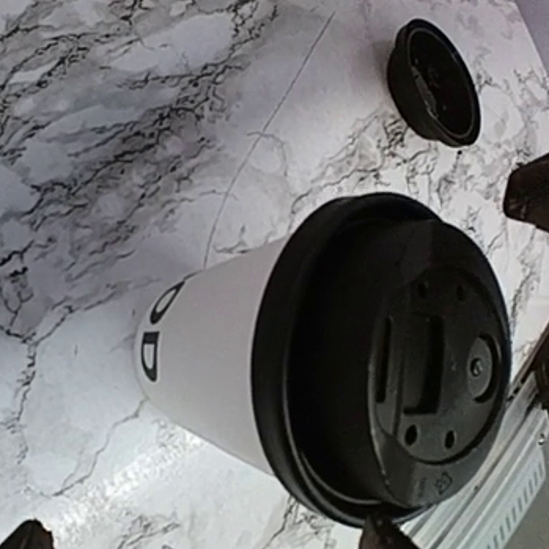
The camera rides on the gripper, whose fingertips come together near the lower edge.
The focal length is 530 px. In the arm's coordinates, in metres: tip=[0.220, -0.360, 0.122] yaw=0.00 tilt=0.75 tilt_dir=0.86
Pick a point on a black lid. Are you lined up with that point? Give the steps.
Black lid: at (384, 357)
Spot straight below the gripper: (53, 441)
Error right in the picture: about 0.037 m
Error up in the picture: about 0.035 m
Picture right, in the arm's axes = (cos(yaw), sin(yaw)) = (cos(0.00), sin(0.00)) = (1.000, 0.000)
Picture up, in the arm's axes = (-sin(yaw), cos(yaw)) = (0.000, 1.000)
Move = error right * picture right + error up * picture up = 0.037 * (1.000, 0.000) + 0.035 * (0.000, 1.000) = (0.037, 0.035) m
Target = tip + move = (0.220, -0.360) + (0.037, 0.035) = (0.257, -0.325) m
Length of the move = sqrt(0.037^2 + 0.035^2) = 0.051 m
Lined up (within 0.02 m)? 0.051 >= 0.02, so no
